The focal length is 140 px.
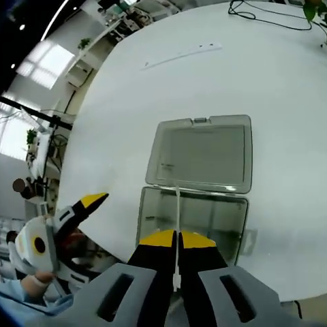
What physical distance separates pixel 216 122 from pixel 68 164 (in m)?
0.637

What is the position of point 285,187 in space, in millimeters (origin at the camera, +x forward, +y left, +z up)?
(152, -175, -35)

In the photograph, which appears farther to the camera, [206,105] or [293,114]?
[206,105]

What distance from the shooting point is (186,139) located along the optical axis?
23.3 centimetres

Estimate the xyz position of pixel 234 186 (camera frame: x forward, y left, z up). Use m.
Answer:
(0.167, -0.091, -0.029)

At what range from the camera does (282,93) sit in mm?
174

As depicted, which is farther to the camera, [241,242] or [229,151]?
[229,151]

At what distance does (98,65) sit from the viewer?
8.855 feet

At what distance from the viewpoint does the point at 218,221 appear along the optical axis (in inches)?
7.71

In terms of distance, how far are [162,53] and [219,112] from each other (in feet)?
1.119

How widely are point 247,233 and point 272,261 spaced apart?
89 millimetres

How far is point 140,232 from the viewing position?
0.713ft

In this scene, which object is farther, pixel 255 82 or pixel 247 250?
pixel 255 82

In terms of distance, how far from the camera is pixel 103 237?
33.1 centimetres

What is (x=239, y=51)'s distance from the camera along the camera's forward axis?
0.240m

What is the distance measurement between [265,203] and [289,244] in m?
0.082

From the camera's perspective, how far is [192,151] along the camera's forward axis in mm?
222
